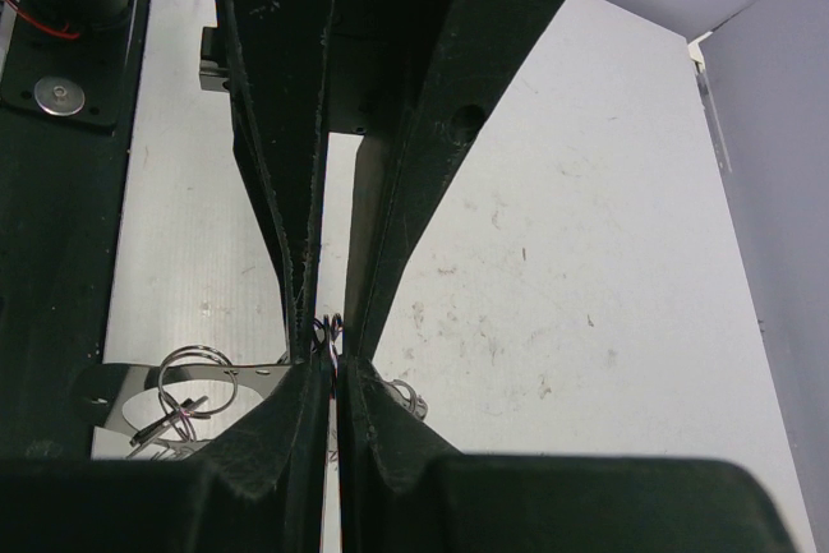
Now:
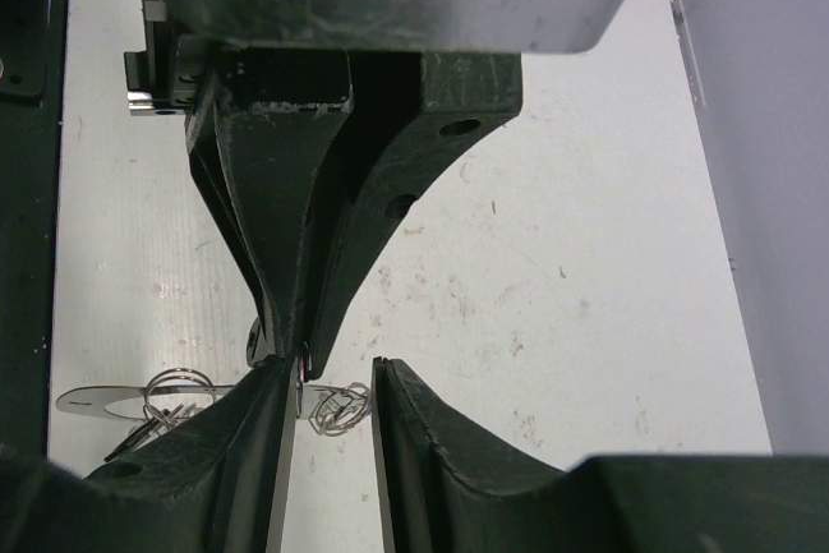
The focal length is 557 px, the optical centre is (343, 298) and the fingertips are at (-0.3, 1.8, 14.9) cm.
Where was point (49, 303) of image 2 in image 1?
[105, 312]
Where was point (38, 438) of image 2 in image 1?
[84, 440]
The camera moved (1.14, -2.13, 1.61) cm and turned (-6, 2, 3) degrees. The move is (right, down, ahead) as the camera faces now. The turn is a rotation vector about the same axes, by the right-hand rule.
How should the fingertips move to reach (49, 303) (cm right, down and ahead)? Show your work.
Same point in image 1: (105, 312)
Lens distortion: small
Without the rotation = (105, 312) rotated by (6, -2, -3) degrees = (81, 267)
Parallax in y = 267 - 303 = -36 px
Pixels from centre = 267 - 298 = -31 px
Depth = (focal length · move down - pixels from centre · move ahead) / parallax = (557 · (-2.13) - (-31) · 1.61) / (-36) = (-1186.41 - (-49.91)) / (-36) = -1136.5 / (-36) = 31.6 cm
Right of the camera ≈ -16.8 cm
Down from the camera ≈ 0.3 cm
From the fingertips = (right, down, depth) - fingertips = (-16.8, 0.3, 31.6) - (-0.3, 1.8, 14.9) = (-16.5, -1.5, 16.7) cm
Between the fingers? no
